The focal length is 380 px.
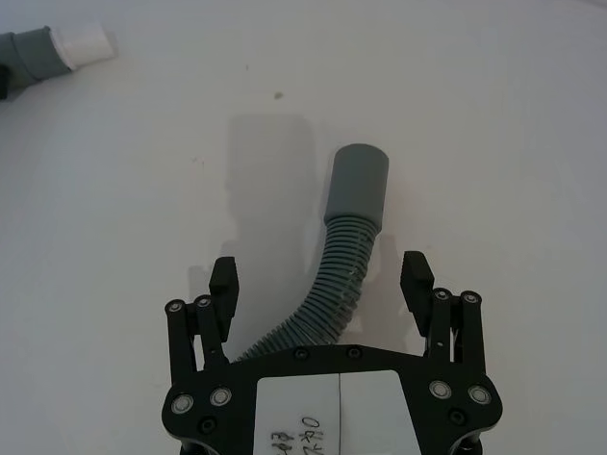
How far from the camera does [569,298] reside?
172 mm

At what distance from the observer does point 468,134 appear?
0.653ft

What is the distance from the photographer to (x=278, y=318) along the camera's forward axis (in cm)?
16.8

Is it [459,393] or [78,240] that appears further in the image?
[78,240]

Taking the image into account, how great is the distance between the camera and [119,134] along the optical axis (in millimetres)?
197

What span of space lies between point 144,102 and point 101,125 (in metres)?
0.025

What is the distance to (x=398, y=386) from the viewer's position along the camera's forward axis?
0.342 ft

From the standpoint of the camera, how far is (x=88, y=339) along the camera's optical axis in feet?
0.540

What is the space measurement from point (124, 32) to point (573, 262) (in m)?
0.270

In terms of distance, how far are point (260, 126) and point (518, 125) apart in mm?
139

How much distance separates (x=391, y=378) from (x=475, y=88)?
174 mm

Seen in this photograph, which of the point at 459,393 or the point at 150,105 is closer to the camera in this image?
the point at 459,393

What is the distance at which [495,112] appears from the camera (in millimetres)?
204

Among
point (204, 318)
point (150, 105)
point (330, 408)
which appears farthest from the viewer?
point (150, 105)

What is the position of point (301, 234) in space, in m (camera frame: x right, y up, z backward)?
(-0.001, -0.003, -0.180)

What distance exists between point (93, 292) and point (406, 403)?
0.143 m

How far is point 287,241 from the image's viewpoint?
0.588 ft

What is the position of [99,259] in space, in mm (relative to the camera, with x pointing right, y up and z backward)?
(-95, -15, -176)

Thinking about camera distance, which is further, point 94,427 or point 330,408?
point 94,427

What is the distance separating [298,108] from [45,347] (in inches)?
6.48

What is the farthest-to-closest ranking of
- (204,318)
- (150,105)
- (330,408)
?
1. (150,105)
2. (204,318)
3. (330,408)

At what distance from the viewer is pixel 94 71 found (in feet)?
0.685

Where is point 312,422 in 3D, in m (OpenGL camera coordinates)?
(0.002, -0.050, -0.095)
